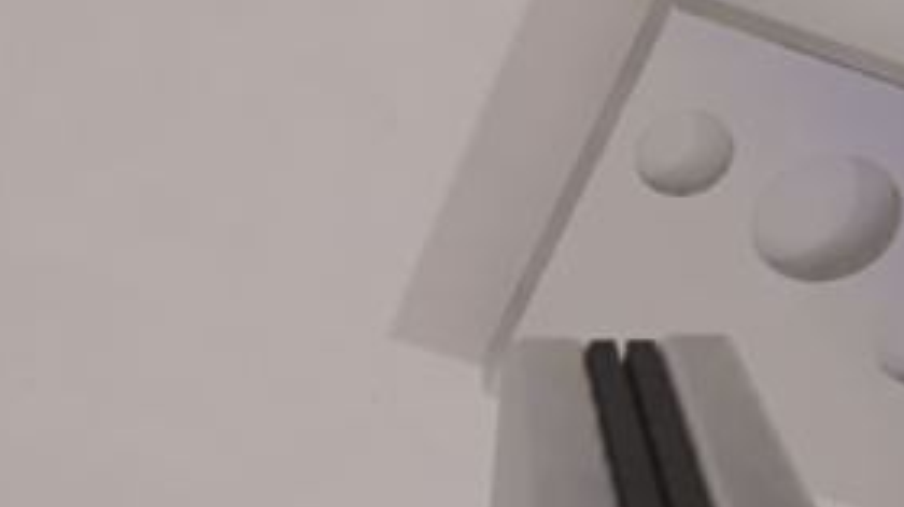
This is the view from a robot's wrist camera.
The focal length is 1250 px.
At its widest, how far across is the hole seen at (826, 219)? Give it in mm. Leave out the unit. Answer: 31
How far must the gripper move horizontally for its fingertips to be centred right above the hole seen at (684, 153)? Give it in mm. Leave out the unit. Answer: 57
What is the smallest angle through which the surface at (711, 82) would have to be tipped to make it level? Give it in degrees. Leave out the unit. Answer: 0
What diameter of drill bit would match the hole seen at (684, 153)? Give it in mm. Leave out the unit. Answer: 20
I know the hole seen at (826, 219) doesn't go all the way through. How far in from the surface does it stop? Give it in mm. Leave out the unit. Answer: 5
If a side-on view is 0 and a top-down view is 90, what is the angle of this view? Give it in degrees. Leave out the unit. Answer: 58
